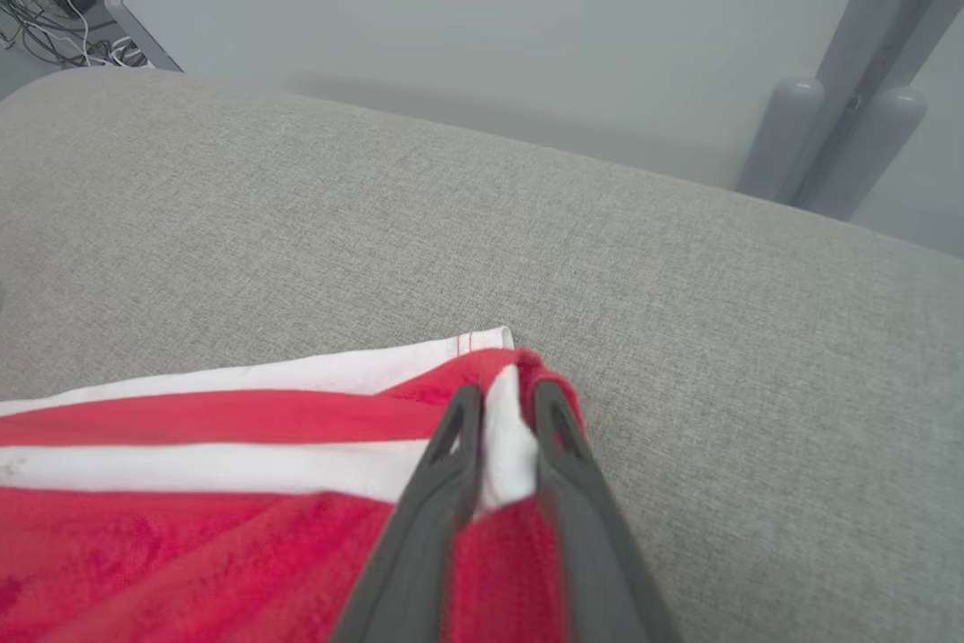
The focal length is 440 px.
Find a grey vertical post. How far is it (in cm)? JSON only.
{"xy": [797, 95], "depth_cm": 34.8}
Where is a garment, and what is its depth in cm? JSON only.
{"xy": [150, 501], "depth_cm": 14.7}
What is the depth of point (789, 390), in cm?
16.3
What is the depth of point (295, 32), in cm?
55.1
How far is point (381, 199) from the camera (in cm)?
23.2
